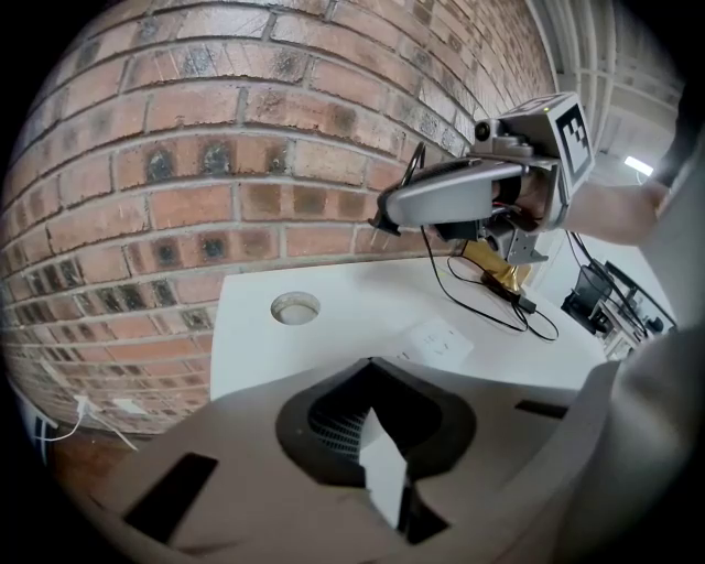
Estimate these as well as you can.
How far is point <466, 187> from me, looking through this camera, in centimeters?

8.7 centimeters

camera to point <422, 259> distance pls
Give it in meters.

0.414 meters

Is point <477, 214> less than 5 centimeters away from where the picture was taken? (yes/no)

no

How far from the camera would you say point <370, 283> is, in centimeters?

26.6 centimeters

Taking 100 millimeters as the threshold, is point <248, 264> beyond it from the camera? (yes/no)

yes

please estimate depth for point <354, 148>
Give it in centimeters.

20.7 centimeters

